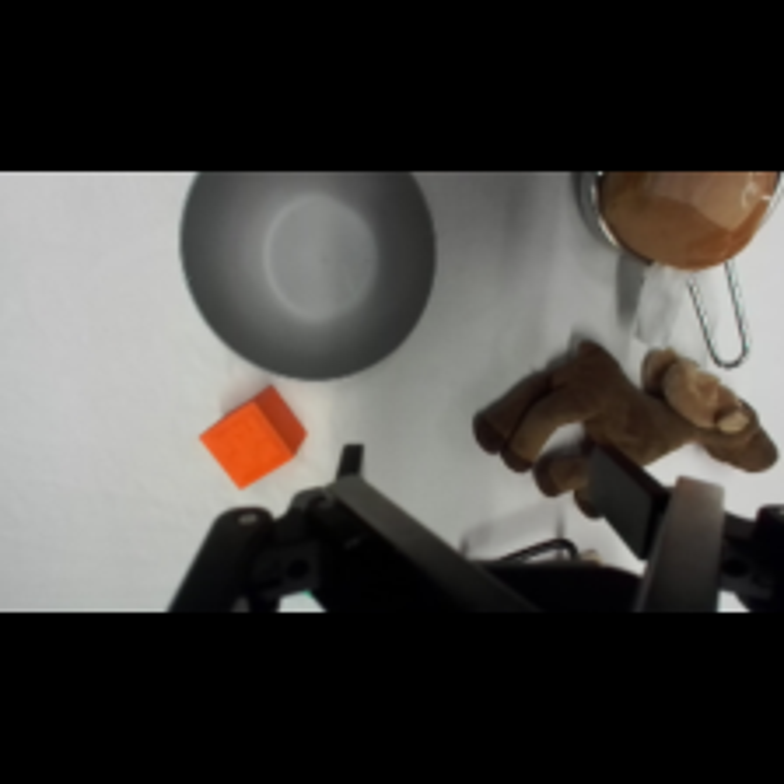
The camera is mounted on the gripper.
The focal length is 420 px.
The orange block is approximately 66mm in width.
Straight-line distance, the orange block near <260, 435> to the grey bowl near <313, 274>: 137mm.
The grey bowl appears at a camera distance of 345mm.
